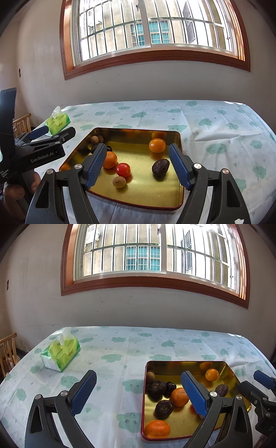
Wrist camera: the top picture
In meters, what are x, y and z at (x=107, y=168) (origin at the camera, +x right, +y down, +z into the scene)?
(-0.071, 0.120, 0.222)

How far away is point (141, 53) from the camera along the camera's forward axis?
1.822ft

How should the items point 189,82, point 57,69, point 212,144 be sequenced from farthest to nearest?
point 57,69 > point 189,82 > point 212,144

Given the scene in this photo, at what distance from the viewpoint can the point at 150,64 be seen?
0.585 m

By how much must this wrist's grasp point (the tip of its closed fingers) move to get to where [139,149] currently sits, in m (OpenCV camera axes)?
(0.005, 0.048, 0.137)

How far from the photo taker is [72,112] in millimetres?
584

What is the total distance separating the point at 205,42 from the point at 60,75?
1332 millimetres

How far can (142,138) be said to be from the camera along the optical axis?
10.73 inches

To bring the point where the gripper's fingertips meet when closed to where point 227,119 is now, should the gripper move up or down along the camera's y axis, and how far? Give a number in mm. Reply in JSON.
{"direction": "up", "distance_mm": 28}

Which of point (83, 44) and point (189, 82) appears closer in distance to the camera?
point (189, 82)

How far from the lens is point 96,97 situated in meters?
0.787

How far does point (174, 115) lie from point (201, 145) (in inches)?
7.43

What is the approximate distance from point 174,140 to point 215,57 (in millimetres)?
600

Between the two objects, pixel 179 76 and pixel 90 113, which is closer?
pixel 90 113

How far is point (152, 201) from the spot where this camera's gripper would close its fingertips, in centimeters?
11.6

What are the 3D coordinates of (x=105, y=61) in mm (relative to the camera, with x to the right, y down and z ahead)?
(-217, -383, 629)

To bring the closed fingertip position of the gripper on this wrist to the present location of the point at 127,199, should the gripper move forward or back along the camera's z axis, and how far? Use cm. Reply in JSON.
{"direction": "forward", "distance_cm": 2.3}

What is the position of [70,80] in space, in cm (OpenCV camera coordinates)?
(-60.0, -33.4, 77.2)

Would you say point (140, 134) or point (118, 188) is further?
point (140, 134)

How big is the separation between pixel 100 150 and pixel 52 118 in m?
0.454

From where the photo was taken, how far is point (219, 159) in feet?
0.599

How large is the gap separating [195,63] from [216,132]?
0.454 meters

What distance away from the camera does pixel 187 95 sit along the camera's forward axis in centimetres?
61.0

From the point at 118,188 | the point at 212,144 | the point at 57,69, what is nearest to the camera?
the point at 118,188

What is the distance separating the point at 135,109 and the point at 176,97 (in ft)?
0.986

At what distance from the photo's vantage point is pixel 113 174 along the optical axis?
206mm

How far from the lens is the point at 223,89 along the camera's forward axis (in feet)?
1.683
